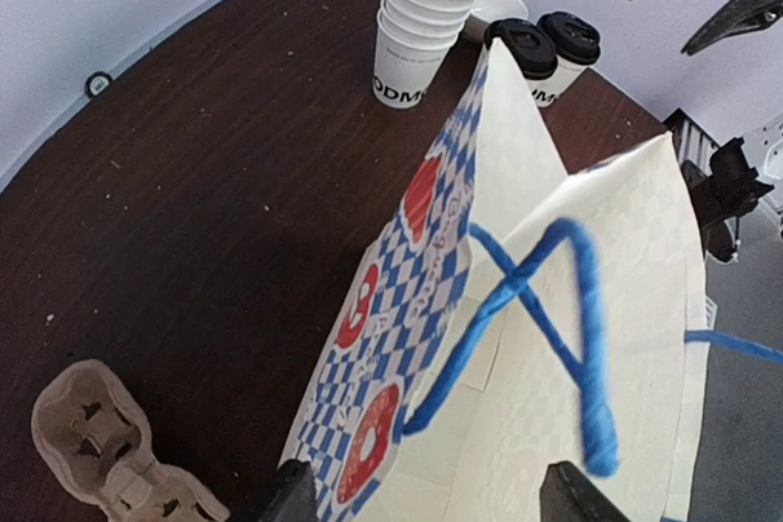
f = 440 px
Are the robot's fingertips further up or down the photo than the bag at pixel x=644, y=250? down
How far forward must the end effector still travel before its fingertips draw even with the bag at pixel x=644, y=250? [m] 0.116 m
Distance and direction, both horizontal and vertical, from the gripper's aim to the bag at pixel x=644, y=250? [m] 0.104 m right, then 0.011 m up
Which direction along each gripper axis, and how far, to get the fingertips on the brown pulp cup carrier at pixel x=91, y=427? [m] 0.301 m left, then 0.168 m down, then 0.136 m forward
